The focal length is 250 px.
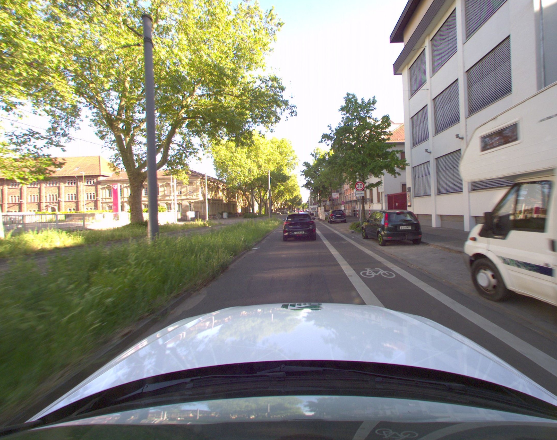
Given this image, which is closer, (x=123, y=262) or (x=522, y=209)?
(x=522, y=209)

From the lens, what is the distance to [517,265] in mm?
3258

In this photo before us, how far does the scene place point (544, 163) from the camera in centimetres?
263

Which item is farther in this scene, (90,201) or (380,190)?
(90,201)

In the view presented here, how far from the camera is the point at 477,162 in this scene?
370 centimetres

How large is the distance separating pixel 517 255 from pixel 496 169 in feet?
4.05

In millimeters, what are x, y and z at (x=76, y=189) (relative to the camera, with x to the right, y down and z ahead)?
(-47851, -7236, 63617)

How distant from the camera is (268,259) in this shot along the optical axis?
26.0 ft

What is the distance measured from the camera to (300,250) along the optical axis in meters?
9.27

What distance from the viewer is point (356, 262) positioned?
7053 millimetres

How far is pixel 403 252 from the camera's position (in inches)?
325

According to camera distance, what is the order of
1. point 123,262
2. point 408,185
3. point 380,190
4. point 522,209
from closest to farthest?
point 522,209 → point 123,262 → point 408,185 → point 380,190

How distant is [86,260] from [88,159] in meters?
79.7

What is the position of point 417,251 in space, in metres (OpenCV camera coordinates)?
(4.71, 1.07, 8.17)

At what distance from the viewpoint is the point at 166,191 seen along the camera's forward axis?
201 feet

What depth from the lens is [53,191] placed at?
210 feet

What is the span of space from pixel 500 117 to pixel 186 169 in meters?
29.3

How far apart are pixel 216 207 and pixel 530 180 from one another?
72264 mm

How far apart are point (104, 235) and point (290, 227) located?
36.7 ft

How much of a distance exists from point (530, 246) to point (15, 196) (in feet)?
306

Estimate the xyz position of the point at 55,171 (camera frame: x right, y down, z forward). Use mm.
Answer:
(-12258, -2697, 14766)

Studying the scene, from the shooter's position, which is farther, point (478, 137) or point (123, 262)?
point (123, 262)

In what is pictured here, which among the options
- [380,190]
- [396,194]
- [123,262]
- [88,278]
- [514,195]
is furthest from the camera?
[380,190]
